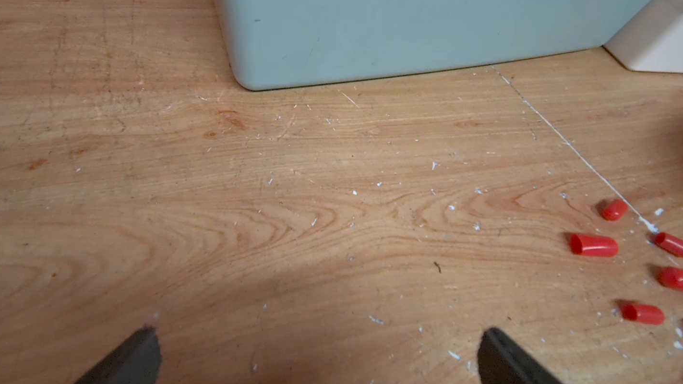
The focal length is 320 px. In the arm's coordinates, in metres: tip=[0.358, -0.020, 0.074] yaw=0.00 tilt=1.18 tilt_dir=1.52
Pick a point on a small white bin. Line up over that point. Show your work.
Small white bin: pixel (678, 34)
Spot straight below the gripper: (297, 379)
Offset right in the image: about 0.349 m
Offset up in the image: about 0.257 m
Image right, in the arm's axes = (cos(yaw), sin(yaw)) = (cos(0.00), sin(0.00)) = (1.000, 0.000)
Image up, in the arm's axes = (-sin(yaw), cos(yaw)) = (0.000, 1.000)
Move = offset right * image right + offset up * image up = 0.349 * (1.000, 0.000) + 0.257 * (0.000, 1.000) = (0.349, 0.257) m
Target = tip + move = (0.358, -0.020) + (0.349, 0.257) = (0.707, 0.237) m
Length of the move = sqrt(0.349^2 + 0.257^2) = 0.433 m
Lined up before the move (within 0.02 m)? 0.433 >= 0.02, so no
